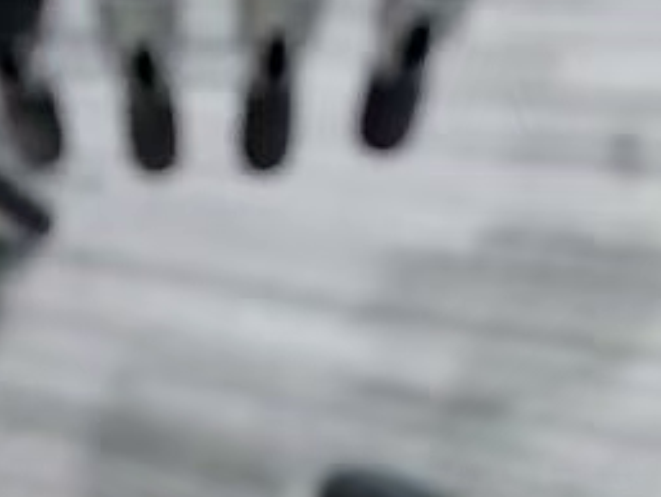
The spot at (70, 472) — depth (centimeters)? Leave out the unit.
62.2
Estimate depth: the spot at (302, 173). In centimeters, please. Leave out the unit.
67.1
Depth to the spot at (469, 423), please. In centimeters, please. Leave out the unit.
59.4
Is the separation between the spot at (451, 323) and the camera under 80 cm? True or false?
True.
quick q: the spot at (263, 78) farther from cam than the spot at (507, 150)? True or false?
False.
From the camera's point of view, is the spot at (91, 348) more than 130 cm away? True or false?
False.
